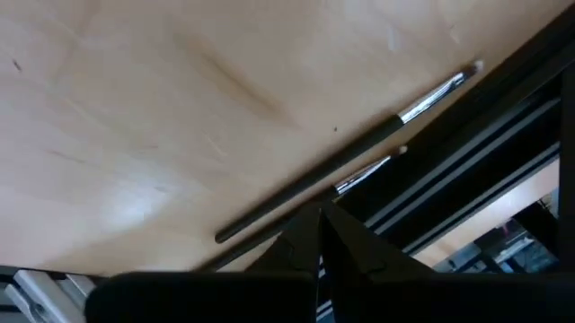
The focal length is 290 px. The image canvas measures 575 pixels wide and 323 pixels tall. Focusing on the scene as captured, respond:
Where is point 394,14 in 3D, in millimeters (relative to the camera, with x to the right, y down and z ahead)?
(36, -51, 99)

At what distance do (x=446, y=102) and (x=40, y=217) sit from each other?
0.586 feet

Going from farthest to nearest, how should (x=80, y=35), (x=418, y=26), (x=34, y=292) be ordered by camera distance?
(x=34, y=292) > (x=418, y=26) > (x=80, y=35)

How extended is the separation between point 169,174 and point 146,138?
0.75 inches

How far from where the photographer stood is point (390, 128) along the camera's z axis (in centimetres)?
13.2

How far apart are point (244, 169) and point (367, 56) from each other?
6.7cm

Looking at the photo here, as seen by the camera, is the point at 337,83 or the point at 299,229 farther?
the point at 337,83

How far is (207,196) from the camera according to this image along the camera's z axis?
0.428 ft

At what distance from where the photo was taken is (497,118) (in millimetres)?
130

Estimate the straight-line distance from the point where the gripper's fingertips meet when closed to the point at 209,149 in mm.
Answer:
48

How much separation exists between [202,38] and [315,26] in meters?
0.036

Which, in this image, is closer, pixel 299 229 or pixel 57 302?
pixel 299 229

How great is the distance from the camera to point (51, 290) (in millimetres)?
133

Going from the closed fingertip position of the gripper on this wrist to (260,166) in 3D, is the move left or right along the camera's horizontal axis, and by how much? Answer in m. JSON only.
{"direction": "left", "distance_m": 0.023}

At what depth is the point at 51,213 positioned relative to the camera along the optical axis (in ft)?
0.373

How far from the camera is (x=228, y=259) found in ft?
0.538

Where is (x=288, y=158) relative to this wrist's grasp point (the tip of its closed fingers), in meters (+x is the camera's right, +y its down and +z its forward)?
(-0.011, -0.021, 0.020)

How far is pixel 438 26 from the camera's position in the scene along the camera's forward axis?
107mm

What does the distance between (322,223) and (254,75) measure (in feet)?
0.177

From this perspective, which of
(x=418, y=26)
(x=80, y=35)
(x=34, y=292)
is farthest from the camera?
(x=34, y=292)

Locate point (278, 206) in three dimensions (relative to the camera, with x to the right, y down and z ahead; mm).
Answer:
(-5, 22, 149)

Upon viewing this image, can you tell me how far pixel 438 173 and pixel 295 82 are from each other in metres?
0.089

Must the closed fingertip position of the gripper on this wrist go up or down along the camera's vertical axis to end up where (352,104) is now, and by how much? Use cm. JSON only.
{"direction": "up", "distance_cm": 4.3}

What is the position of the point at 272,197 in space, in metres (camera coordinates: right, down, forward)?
(-0.008, 0.017, 0.144)

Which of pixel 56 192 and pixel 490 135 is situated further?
pixel 490 135

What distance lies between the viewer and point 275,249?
0.068 m

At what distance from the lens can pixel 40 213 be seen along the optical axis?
0.112 meters
